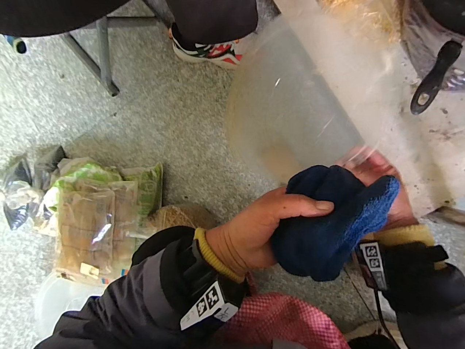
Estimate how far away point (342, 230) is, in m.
0.199
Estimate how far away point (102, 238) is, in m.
0.599
